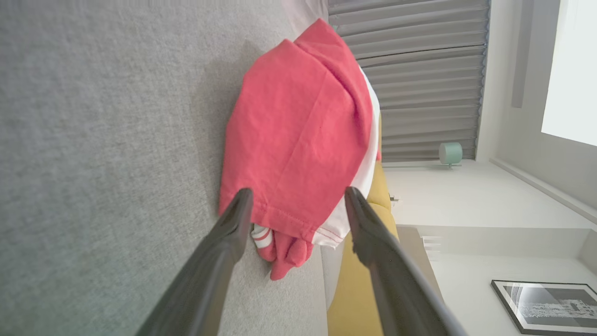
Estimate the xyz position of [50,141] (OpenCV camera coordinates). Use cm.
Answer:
(-10.1, -1.5, 8.7)

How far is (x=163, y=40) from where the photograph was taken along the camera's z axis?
147 mm

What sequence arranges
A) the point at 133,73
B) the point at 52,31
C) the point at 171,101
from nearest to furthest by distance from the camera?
the point at 52,31, the point at 133,73, the point at 171,101

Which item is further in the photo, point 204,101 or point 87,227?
point 204,101

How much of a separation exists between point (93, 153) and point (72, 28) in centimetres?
5.7

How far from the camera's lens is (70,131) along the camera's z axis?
0.095 m

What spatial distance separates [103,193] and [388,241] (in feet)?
0.422

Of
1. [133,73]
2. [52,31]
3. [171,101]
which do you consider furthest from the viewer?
[171,101]

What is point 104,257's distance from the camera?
106 mm

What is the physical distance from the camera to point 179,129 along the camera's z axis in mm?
157

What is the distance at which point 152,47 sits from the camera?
0.139 meters

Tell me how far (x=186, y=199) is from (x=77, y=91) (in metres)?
0.084

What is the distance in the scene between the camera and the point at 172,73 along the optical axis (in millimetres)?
152

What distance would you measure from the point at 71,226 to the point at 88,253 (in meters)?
0.015

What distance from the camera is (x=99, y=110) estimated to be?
10.7cm

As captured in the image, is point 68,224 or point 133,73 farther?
point 133,73

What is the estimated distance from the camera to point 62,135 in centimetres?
9.2

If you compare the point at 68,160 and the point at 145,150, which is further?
the point at 145,150

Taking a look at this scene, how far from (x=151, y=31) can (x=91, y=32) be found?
0.042 metres

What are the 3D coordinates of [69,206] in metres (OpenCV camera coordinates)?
(-0.099, 0.012, 0.093)

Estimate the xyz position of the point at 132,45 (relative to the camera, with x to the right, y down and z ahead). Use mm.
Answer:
(-96, -76, 126)

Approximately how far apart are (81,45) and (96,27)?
0.58 inches

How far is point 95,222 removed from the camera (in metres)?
0.103
